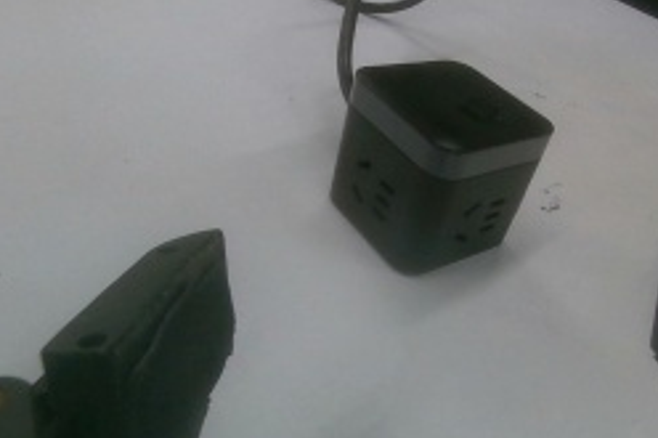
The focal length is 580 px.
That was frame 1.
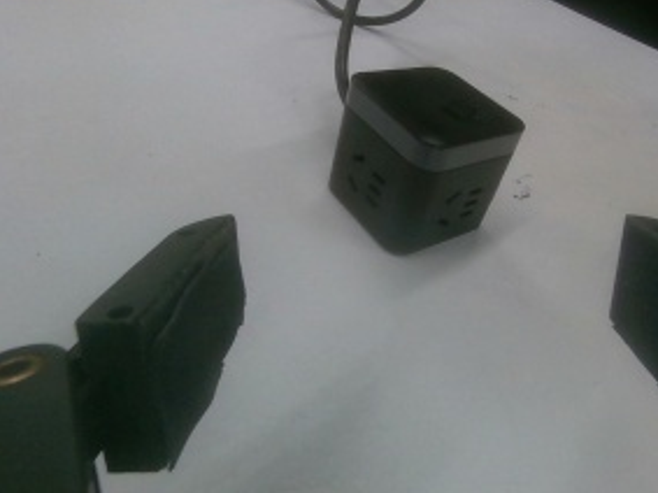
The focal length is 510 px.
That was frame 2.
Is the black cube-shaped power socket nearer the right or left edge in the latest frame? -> Right.
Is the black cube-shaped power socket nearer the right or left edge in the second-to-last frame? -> Right.
